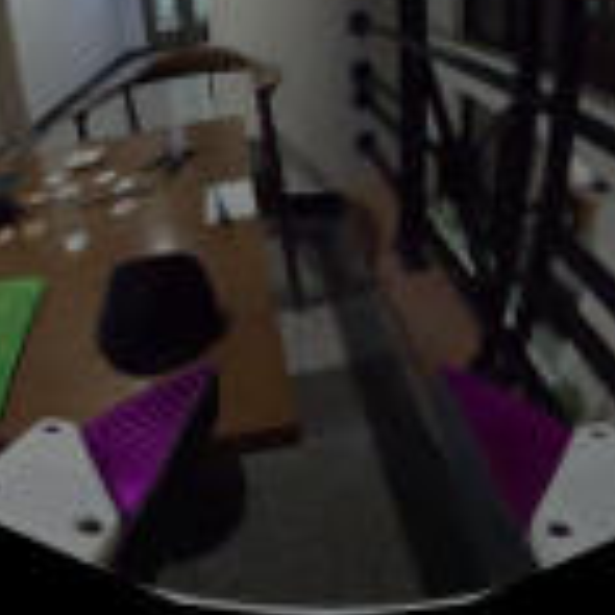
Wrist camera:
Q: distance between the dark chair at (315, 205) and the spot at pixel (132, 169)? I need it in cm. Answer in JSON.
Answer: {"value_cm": 127}
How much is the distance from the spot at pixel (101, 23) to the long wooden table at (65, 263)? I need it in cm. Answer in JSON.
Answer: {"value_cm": 597}
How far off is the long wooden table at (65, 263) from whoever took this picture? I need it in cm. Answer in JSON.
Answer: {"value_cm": 48}
